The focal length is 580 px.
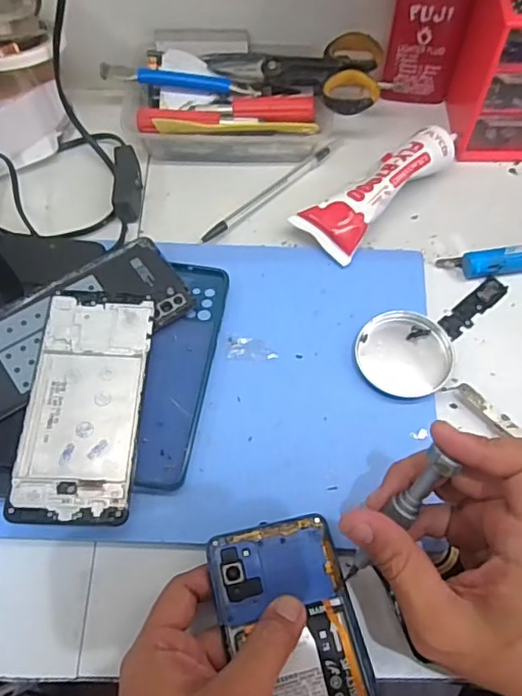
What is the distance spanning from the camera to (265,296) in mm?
423

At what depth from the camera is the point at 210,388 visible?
388mm

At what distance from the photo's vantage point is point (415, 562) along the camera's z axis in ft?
0.88

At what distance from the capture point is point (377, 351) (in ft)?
1.30

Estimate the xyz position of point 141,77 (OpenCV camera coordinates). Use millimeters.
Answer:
(-97, -220, 490)

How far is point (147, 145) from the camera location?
19.03 inches

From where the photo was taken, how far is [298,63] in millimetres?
481

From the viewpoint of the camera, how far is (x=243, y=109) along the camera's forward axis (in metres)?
0.48

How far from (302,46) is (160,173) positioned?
0.16 m

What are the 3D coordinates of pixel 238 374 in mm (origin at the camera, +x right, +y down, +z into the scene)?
(-15, 19, 394)

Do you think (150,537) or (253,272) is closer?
(150,537)

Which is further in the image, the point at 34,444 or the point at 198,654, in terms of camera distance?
the point at 34,444

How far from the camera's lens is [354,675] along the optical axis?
0.964 feet

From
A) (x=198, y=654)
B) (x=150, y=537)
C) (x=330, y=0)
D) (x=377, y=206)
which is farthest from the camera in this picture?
(x=330, y=0)

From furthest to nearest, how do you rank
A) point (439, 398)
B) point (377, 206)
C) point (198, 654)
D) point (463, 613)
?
1. point (377, 206)
2. point (439, 398)
3. point (198, 654)
4. point (463, 613)

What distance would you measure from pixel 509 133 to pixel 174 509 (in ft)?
1.35

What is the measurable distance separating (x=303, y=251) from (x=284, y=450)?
0.16m

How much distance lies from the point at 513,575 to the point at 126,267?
1.027 feet

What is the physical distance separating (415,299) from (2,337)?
0.28 meters

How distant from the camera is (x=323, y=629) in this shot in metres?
0.30

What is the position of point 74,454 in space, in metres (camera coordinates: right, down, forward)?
(-0.113, 0.065, 0.354)

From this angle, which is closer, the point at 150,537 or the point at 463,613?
the point at 463,613

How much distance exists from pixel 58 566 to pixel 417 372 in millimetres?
258
